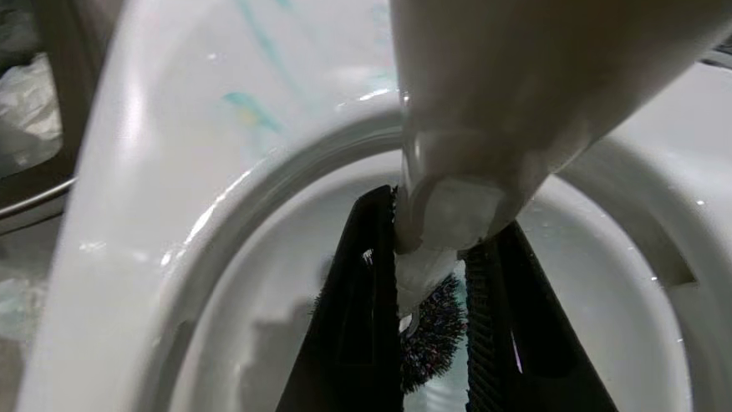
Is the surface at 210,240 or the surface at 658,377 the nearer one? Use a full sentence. Comparing the surface at 210,240 and the surface at 658,377, the smaller distance from the camera belongs to the surface at 210,240.
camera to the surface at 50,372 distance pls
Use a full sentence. In this image, the depth of the surface at 50,372 is roughly 21.4 cm.
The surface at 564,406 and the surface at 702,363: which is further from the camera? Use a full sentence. Comparing how far the surface at 564,406 and the surface at 702,363 are from the camera, the farther is the surface at 702,363.
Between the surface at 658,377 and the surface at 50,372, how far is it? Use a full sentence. From the surface at 50,372 to the surface at 658,377 it is 31.8 cm.
